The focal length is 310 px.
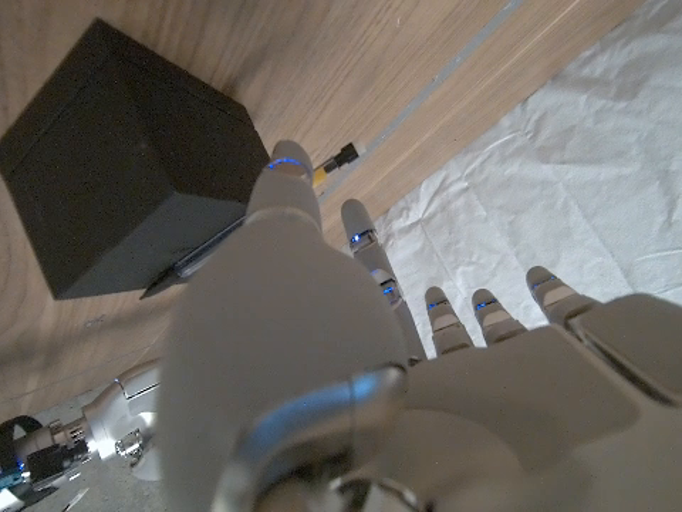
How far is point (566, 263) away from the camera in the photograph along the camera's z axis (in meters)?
0.47

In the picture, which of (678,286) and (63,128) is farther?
(678,286)

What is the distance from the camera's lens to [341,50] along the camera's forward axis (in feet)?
0.71

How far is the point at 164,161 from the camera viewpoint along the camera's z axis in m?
0.13

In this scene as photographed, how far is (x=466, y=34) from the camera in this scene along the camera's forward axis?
0.862 feet

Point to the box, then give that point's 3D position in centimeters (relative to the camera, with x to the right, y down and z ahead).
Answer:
[120,150], at (-8.7, -3.8, 13.9)

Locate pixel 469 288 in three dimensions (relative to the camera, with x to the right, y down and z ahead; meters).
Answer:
(0.247, 0.056, 0.573)

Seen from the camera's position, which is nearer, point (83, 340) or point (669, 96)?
point (669, 96)

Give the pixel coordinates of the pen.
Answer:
(199, 256)

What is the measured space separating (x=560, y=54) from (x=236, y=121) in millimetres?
434

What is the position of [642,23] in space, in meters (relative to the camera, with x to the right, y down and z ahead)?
(0.389, -0.275, 0.376)

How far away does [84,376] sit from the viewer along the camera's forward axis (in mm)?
637

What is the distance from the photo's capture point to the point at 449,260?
0.59m

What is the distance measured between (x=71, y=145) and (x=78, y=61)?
31mm

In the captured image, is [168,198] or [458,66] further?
[458,66]

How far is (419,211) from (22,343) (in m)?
0.58

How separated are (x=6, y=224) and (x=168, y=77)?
0.14 m

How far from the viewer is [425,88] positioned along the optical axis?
0.31 m

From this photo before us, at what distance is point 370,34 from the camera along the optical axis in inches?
8.45
